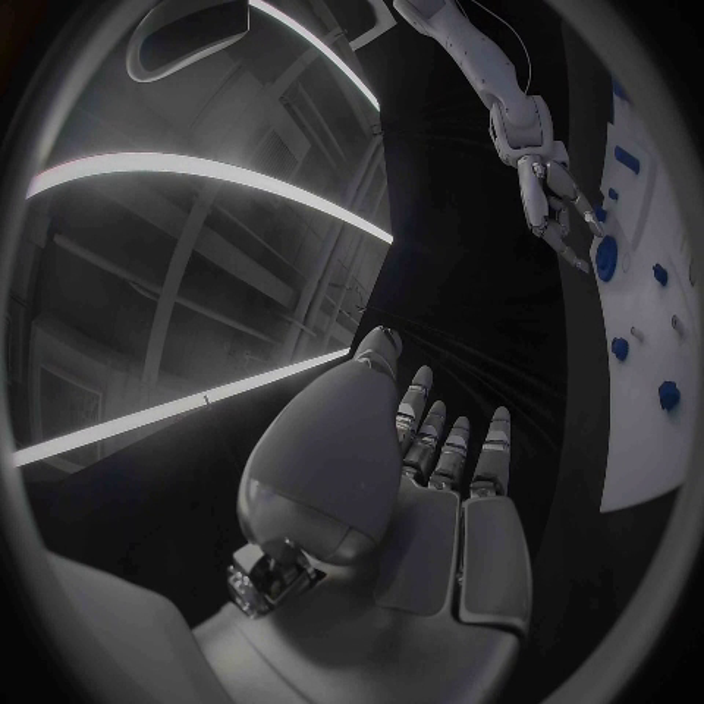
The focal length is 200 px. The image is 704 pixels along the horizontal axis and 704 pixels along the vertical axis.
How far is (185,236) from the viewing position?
1494 mm

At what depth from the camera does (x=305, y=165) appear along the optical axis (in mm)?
2235

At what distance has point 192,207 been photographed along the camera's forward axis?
4.772ft

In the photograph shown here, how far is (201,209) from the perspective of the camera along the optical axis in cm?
152.2

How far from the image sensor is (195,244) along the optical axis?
159.2cm

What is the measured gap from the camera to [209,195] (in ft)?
5.02

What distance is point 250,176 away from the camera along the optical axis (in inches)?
45.64

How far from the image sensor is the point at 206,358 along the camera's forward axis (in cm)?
213.3

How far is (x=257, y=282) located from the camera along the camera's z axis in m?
2.20
